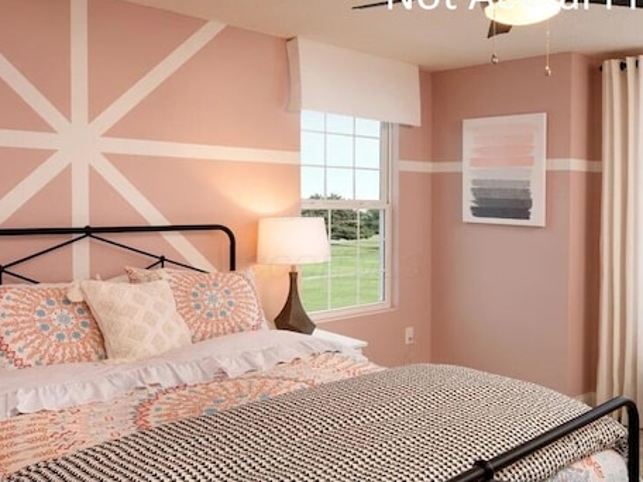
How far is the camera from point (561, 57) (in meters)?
4.20

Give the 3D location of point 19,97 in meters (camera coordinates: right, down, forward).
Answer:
(-1.34, -0.63, 2.98)

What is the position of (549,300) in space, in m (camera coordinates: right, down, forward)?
(1.50, 0.40, 4.32)

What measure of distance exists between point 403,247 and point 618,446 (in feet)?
9.30

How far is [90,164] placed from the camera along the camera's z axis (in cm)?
320

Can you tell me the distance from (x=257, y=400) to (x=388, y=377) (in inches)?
18.7

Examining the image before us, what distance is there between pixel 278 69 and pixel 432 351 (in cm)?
241

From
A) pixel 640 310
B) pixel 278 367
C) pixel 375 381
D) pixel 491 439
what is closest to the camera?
pixel 491 439

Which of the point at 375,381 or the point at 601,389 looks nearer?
the point at 375,381

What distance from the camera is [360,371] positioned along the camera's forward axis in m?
2.68

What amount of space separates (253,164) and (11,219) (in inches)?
53.4

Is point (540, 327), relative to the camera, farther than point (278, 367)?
Yes

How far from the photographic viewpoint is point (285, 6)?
3.31m

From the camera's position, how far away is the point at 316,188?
14.0 feet

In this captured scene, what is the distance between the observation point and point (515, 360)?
451cm

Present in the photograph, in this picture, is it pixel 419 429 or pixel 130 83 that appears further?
pixel 130 83

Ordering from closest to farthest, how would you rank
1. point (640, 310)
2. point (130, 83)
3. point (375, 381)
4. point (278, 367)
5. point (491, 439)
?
point (491, 439), point (375, 381), point (278, 367), point (130, 83), point (640, 310)

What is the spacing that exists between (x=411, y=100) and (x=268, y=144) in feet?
4.01

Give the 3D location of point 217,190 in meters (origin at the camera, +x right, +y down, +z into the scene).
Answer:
(-0.58, -0.28, 3.69)

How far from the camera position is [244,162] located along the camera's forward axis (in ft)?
12.5

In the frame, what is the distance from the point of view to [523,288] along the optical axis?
4.45 m

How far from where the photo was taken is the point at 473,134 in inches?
184

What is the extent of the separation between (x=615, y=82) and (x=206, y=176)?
2.57 m
